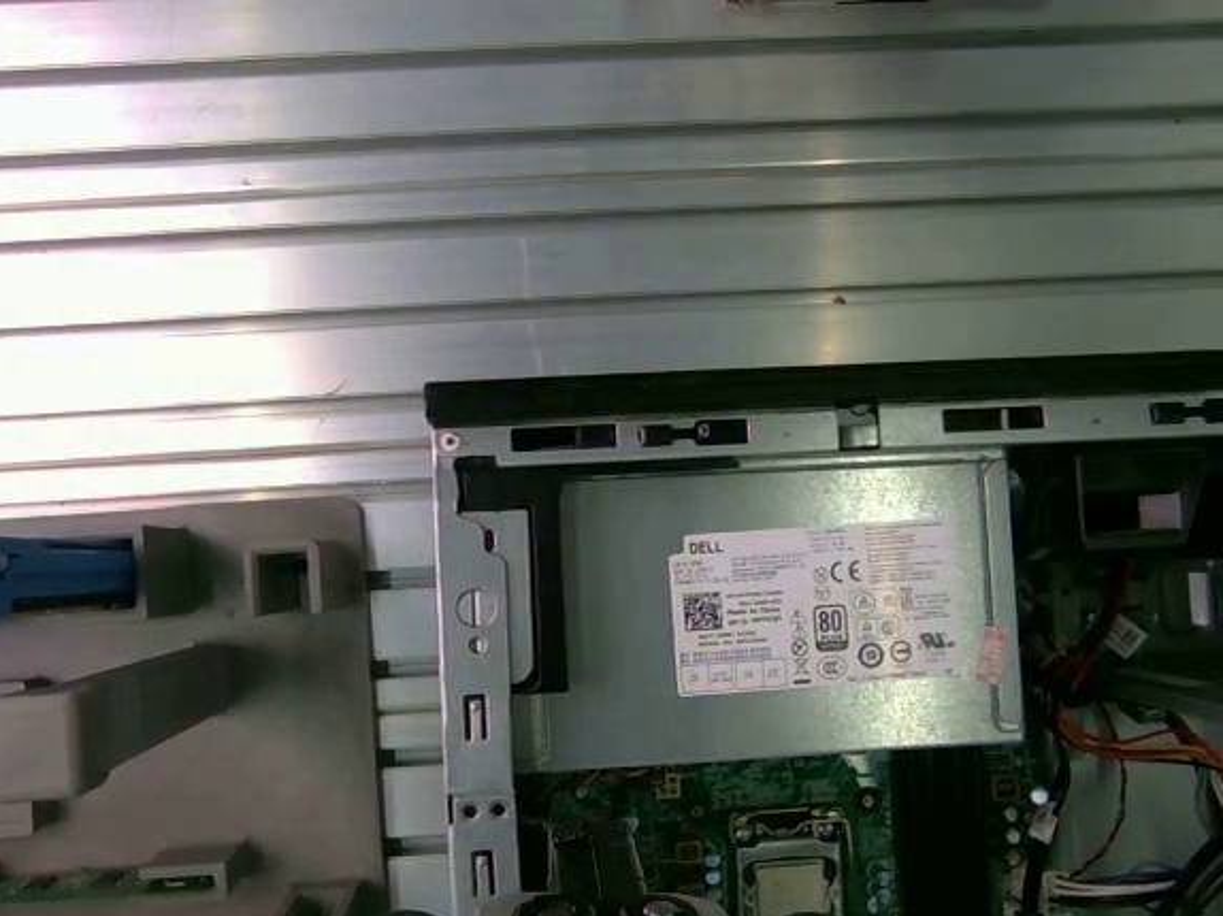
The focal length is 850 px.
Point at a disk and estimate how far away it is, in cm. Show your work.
Position in the image: (1, 576)
Edges: (10, 537), (10, 614)
Span in pixels = 614 - 537 = 77 px
True span ≈ 2.4 cm
Distance from the camera = focal length * true span / span in pixels = 850 * 2.4 / 77 = 26.5 cm
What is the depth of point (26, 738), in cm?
23.0
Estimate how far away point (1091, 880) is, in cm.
32.9
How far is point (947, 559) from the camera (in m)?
0.224
